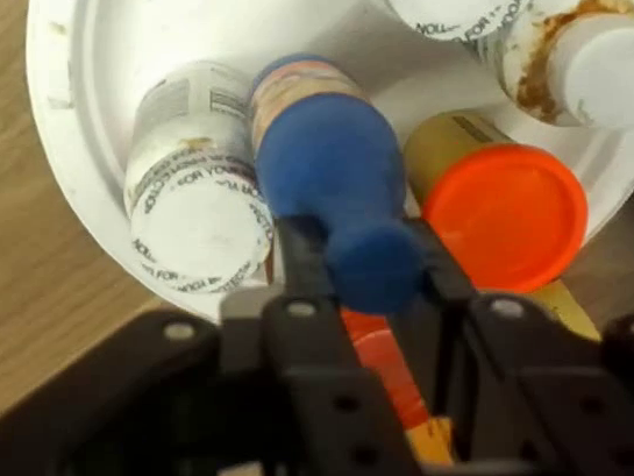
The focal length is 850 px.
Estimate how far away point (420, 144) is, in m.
0.30
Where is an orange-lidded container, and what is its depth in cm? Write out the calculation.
Position in the image: (500, 196)
Edge pixels: (436, 115), (559, 275)
Size in the image = sqrt((559 - 436)^2 + (275 - 115)^2) = 202 px
Physical size: about 6.7 cm
Depth = focal length * physical size / size in the image = 850 * 6.7 / 202 = 28.2 cm
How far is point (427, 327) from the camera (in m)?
0.14
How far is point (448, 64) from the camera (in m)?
0.30
